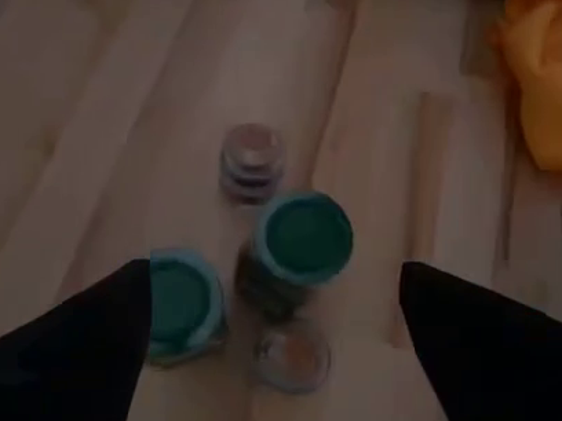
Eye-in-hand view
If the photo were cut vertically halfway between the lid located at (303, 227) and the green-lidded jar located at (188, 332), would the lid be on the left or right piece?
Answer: right
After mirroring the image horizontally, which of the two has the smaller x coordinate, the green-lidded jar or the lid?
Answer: the lid
